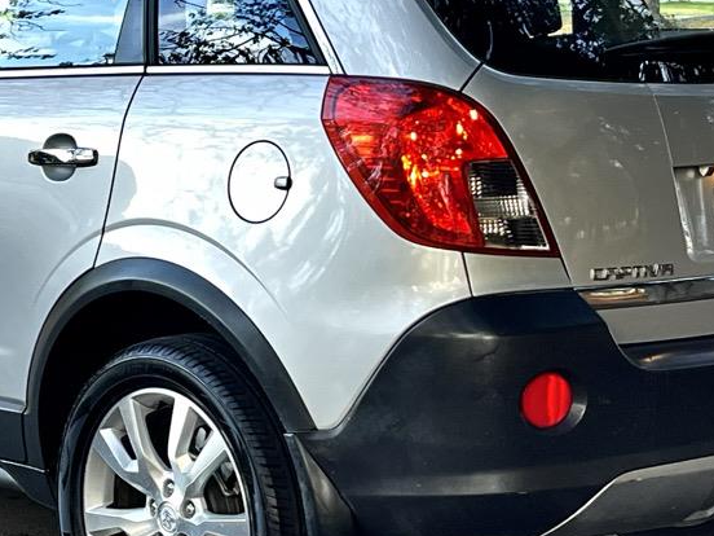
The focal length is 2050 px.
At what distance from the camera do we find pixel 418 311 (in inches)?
160

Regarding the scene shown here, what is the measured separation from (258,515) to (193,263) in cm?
55

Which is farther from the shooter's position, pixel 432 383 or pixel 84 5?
pixel 84 5

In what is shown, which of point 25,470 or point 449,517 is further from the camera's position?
point 25,470

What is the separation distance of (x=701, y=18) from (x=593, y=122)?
2.01ft

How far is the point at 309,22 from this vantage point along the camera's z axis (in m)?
4.34

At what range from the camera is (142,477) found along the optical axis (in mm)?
4611

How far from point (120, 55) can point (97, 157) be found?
10.5 inches

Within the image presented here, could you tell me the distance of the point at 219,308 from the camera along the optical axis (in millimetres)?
4320

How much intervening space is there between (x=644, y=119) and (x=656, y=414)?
60 centimetres

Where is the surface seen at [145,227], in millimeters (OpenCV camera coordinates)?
(-465, -89, 4499)

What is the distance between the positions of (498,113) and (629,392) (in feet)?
2.02

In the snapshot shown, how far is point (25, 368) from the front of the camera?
4838mm

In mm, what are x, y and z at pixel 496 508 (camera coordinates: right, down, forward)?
(275, 476, 4119)

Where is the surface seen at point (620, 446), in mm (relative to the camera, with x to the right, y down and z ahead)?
(524, 354, 4154)

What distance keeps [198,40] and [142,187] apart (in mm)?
362

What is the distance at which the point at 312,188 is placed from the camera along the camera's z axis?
4.19 metres

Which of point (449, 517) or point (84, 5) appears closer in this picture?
point (449, 517)

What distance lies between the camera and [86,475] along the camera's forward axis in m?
4.73

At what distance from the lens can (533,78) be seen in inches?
165

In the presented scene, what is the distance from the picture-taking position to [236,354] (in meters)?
4.36
